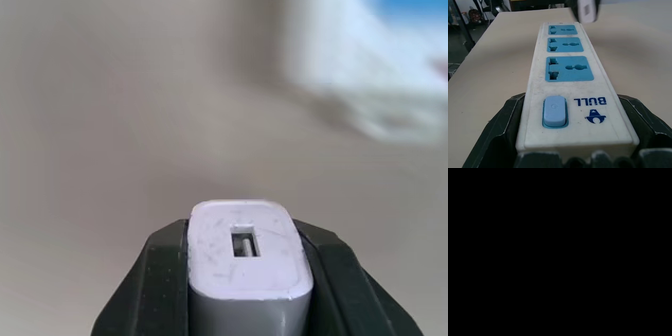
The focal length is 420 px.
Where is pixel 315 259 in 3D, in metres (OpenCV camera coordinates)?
(0.017, 0.017, 0.076)

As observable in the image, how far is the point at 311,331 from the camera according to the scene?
0.072m

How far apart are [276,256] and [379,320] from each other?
2.1 centimetres

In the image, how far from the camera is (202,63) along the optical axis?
0.121 metres

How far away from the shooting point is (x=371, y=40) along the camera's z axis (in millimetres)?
99

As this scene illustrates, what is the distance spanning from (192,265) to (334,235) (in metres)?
0.029

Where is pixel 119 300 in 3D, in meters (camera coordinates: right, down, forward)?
(-0.017, 0.021, 0.065)

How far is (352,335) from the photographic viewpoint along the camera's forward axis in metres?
0.060

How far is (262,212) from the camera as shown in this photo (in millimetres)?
91

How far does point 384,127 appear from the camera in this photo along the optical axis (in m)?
0.114

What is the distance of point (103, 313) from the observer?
0.207 ft

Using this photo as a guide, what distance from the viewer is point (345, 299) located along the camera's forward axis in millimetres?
66

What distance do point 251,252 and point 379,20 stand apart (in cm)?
5.9

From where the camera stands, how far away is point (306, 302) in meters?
0.070

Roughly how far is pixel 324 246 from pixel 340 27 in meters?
0.052

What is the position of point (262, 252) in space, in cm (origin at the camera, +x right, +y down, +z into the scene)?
(0.7, 1.6, 7.8)
